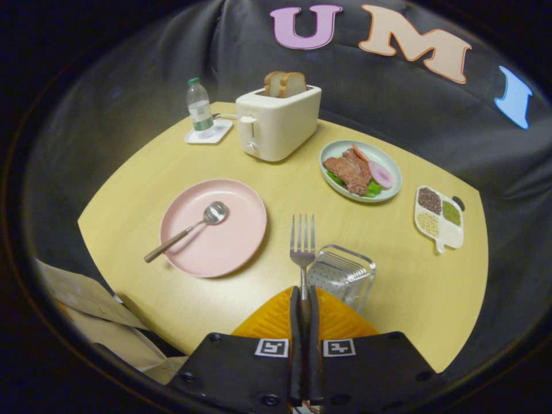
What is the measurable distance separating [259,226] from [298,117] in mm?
280

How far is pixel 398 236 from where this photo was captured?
0.318 metres

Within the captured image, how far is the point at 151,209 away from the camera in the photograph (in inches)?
15.67

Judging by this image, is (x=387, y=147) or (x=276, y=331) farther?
(x=387, y=147)

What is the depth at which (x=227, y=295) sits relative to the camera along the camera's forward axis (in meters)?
0.284

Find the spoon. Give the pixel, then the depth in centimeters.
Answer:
(188, 230), 32.1 centimeters

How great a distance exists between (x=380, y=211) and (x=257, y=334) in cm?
36.8

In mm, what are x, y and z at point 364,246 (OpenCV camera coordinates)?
(163, 86, 316)

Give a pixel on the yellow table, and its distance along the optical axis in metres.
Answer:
(425, 287), 0.247 metres

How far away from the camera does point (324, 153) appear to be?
429mm

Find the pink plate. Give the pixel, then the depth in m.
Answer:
(222, 252), 0.321 m

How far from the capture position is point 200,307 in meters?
0.269

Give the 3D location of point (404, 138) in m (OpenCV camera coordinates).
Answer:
(0.440, -0.291, 0.512)

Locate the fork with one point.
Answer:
(302, 245)

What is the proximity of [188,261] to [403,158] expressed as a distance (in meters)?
0.624

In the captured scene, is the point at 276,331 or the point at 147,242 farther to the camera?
the point at 147,242

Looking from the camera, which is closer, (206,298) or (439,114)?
(206,298)

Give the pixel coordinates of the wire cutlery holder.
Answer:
[342,275]

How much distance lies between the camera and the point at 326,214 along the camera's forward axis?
36.3 centimetres

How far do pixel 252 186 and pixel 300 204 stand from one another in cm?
11.9

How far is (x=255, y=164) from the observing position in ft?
1.491

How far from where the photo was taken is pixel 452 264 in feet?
0.841
